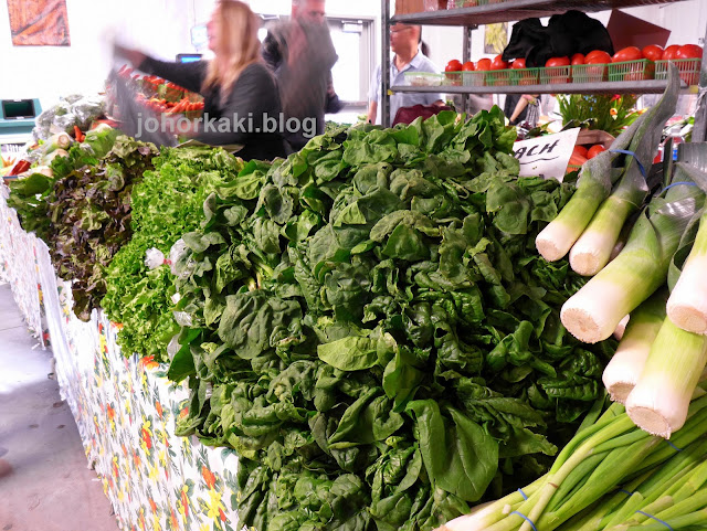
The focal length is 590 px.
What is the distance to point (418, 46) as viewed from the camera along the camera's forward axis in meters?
5.55

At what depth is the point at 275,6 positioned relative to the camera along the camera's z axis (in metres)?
6.56

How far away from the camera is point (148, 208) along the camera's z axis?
6.59 ft

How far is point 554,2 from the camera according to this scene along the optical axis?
3412 millimetres

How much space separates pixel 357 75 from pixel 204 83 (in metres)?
5.09

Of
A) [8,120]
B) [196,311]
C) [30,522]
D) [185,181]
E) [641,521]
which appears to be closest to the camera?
[641,521]

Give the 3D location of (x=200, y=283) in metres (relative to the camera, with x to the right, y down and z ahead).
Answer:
(-0.36, 0.04, 1.40)

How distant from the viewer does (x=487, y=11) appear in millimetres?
3826

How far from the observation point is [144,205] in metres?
2.09

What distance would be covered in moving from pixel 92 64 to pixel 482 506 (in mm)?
8833

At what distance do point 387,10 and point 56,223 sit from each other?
289 centimetres

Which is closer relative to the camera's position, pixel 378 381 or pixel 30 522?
pixel 378 381

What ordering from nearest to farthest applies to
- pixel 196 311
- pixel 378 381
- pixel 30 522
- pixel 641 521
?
pixel 641 521, pixel 378 381, pixel 196 311, pixel 30 522

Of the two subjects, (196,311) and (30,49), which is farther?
(30,49)

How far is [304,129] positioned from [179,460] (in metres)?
2.78

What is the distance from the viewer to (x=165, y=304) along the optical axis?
1.79 metres

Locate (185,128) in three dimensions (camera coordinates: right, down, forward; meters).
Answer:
(-1.12, -0.91, 3.95)

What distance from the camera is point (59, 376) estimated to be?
12.6ft

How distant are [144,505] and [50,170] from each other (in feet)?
7.16

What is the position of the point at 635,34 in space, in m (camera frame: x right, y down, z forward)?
(1.69, -1.38, 3.54)

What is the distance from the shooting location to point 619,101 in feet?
11.4

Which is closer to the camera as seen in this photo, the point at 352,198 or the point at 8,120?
the point at 352,198

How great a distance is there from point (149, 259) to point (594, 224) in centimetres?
144
